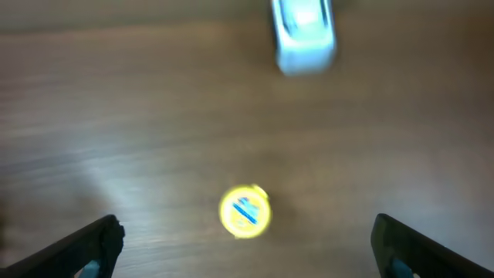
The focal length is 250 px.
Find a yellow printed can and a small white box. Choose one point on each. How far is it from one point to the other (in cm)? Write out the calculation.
Yellow printed can: pixel (245, 213), depth ~ 27.5 cm
Small white box: pixel (302, 16), depth ~ 38.7 cm
Offset across the image ~ 28.6 cm
Depth offset = 38.7 - 27.5 = 11.2 cm
Straight-line distance = sqrt(offset across the image**2 + depth offset**2) = sqrt(28.6**2 + 11.2**2) = 30.7 cm
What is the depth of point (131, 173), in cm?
37.6
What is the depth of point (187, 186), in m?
0.37
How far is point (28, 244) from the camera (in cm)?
34.1
